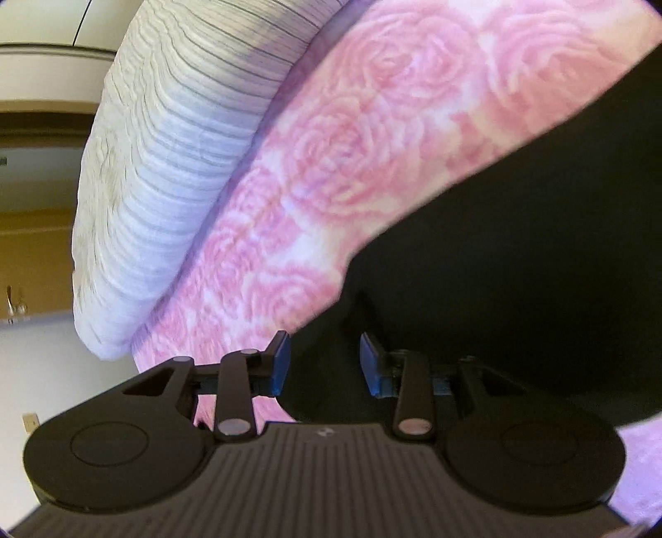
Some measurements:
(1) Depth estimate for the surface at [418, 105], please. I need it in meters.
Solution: About 0.209 meters
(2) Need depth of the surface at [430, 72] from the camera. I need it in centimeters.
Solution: About 19.8 centimeters
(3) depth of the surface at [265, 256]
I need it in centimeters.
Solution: About 32.9 centimeters
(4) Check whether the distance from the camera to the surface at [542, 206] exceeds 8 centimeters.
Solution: Yes
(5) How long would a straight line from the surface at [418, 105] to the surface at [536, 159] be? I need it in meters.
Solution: About 0.101 meters
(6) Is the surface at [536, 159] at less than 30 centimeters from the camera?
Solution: Yes
